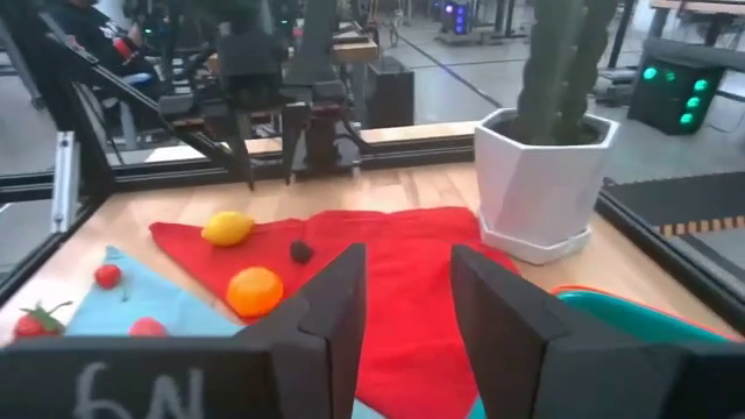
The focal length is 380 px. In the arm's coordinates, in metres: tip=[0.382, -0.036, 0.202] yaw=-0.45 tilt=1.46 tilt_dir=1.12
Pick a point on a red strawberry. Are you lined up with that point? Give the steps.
Red strawberry: pixel (154, 326)
Spot straight below the gripper: below the image
Error right in the image ~ -0.214 m
Error up in the image ~ 0.162 m
Image right, in the arm's axes = (cos(yaw), sin(yaw)) = (cos(-0.45), sin(-0.45)) = (0.900, -0.435)
Image up, in the arm's axes = (-sin(yaw), cos(yaw)) = (0.435, 0.900)
Move = error right * image right + error up * image up = -0.214 * (0.900, -0.435) + 0.162 * (0.435, 0.900) = (-0.122, 0.239) m
Goal = tip + move = (0.382, -0.036) + (-0.122, 0.239) = (0.260, 0.203) m
Distance to move = sqrt((-0.122)**2 + 0.239**2) = 0.268 m
Lined up (within 0.02 m)? 0.268 >= 0.02, so no
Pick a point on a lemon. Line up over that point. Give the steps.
Lemon: pixel (226, 231)
Spot straight below the gripper: below the image
Error right in the image ~ -0.192 m
Error up in the image ~ 0.304 m
Image right, in the arm's axes = (cos(yaw), sin(yaw)) = (cos(-0.45), sin(-0.45)) = (0.900, -0.435)
Image up, in the arm's axes = (-sin(yaw), cos(yaw)) = (0.435, 0.900)
Move = error right * image right + error up * image up = -0.192 * (0.900, -0.435) + 0.304 * (0.435, 0.900) = (-0.041, 0.357) m
Goal = tip + move = (0.382, -0.036) + (-0.041, 0.357) = (0.341, 0.321) m
Distance to move = sqrt((-0.041)**2 + 0.357**2) = 0.359 m
Lined up before the move (within 0.02 m)? 0.359 >= 0.02, so no
